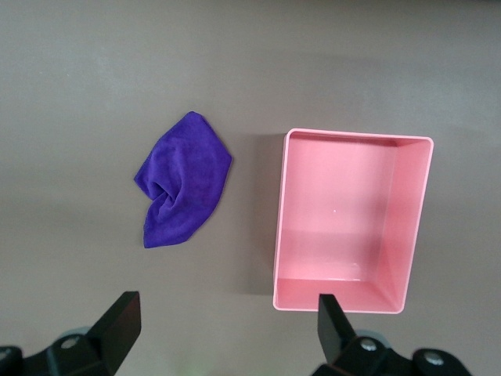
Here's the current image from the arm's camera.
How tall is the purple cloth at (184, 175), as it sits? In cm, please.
2.9
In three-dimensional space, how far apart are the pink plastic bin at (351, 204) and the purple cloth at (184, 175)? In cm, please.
33.0
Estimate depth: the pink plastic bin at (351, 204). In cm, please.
60.3
